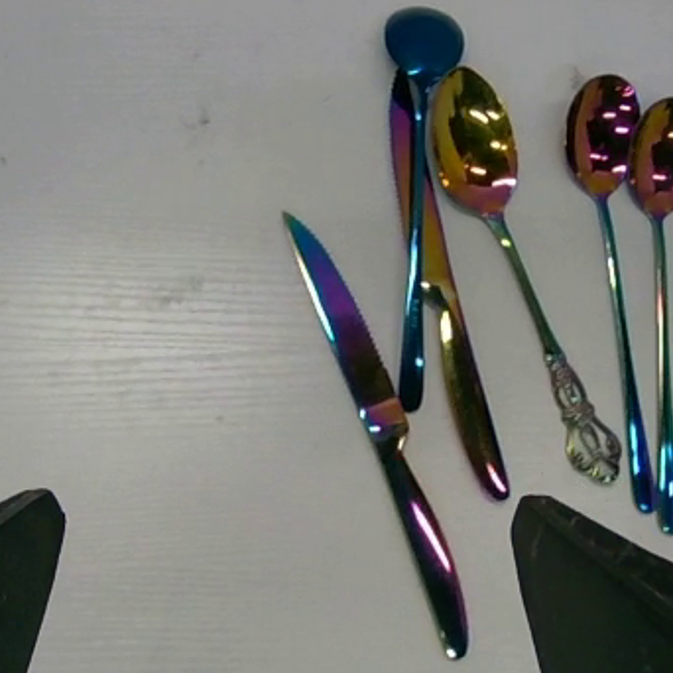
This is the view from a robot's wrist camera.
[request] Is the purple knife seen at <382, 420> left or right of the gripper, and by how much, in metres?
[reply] 0.035 metres right, roughly.
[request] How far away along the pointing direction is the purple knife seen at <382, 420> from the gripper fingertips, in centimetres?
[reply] Around 14.0 centimetres to go.
